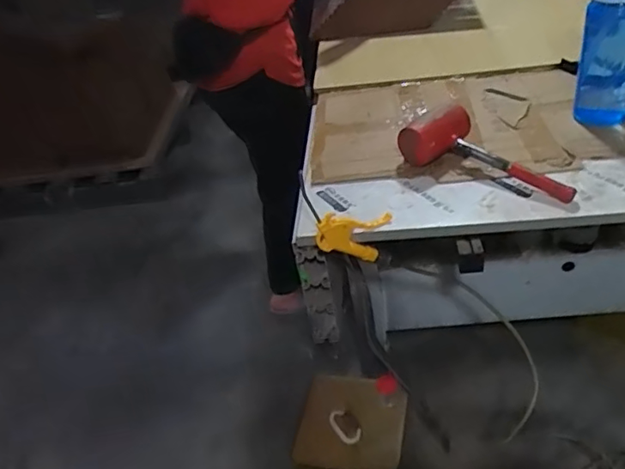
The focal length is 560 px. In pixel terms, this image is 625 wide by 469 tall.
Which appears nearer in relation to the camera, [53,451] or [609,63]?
[609,63]

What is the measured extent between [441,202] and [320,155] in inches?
11.29

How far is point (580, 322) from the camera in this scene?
181.1 centimetres

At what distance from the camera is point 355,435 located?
1289mm

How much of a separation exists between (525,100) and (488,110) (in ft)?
0.288

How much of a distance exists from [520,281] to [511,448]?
52.0cm

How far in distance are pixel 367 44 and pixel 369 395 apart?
0.998 meters

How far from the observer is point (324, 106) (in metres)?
1.401

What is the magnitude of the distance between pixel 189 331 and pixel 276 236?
22.17 inches

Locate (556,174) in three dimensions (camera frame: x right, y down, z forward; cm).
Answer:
(42.3, -10.3, 93.7)

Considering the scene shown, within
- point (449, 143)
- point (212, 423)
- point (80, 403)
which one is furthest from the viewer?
point (80, 403)

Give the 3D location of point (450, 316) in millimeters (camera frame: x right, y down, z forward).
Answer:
(363, 216, 1446)

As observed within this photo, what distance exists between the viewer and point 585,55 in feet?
3.457

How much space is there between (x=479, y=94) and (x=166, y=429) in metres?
1.505

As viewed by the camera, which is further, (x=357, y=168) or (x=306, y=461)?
(x=306, y=461)

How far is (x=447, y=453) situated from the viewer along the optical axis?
5.314ft

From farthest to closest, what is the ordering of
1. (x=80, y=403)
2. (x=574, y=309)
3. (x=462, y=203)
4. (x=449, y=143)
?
(x=80, y=403) → (x=574, y=309) → (x=449, y=143) → (x=462, y=203)

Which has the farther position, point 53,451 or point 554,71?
point 53,451

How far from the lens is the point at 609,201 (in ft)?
2.792

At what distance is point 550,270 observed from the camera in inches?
52.12

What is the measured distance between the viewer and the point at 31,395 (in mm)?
2211

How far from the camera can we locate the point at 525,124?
1.096m

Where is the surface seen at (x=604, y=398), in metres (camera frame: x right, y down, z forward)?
(0.887, 0.500, 1.634)
